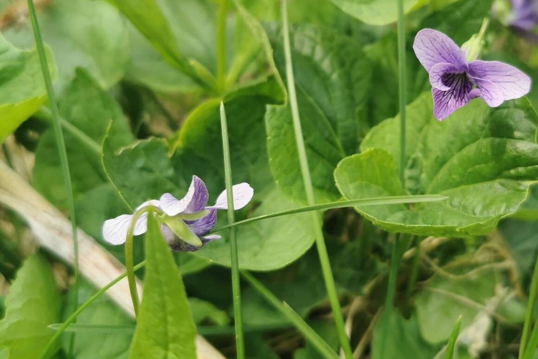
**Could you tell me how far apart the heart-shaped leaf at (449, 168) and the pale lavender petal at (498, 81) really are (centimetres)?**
1.9 centimetres

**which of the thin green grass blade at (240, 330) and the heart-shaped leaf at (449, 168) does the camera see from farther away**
the heart-shaped leaf

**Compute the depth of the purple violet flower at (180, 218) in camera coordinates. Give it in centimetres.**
18.1 centimetres

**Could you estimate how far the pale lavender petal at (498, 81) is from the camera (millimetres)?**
182 millimetres

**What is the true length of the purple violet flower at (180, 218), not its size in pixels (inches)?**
0.9 inches

